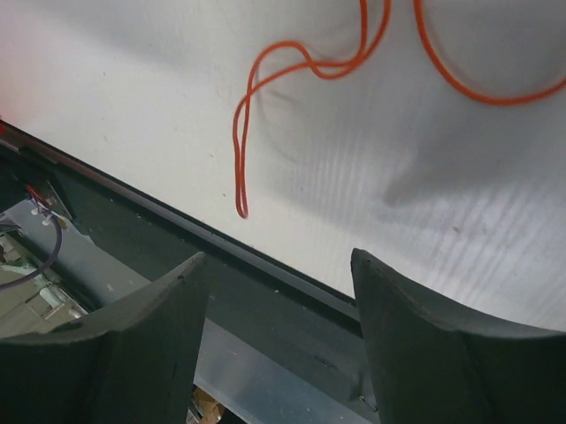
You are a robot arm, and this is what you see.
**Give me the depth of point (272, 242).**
8.7 inches

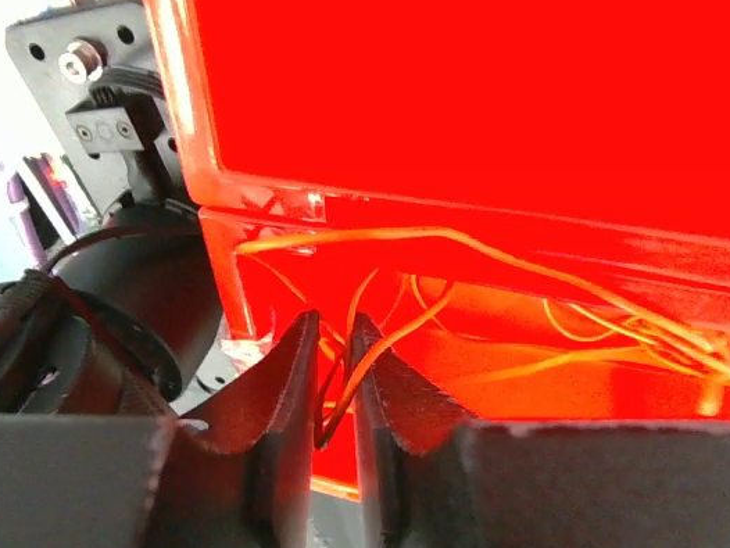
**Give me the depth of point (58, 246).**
10.5 inches

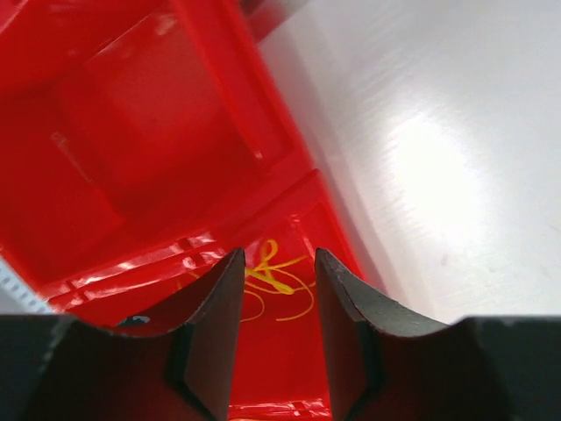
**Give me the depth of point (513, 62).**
6.4 inches

